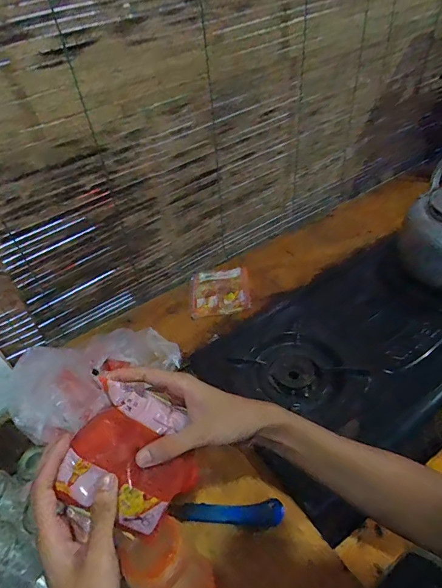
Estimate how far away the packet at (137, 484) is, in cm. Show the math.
Edges: (127, 384), (127, 532)
Physical span: about 13.6 cm
Span in the image = 532 - 384 = 148 px
Focal length: about 380 px
Depth = focal length * physical span / span in the image = 380 * 13.6 / 148 = 34.9 cm
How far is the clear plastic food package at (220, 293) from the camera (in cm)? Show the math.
Edges: (191, 293), (249, 293)
Physical span: about 13.4 cm
Span in the image = 249 - 191 = 58 px
Depth = focal length * physical span / span in the image = 380 * 13.4 / 58 = 87.8 cm
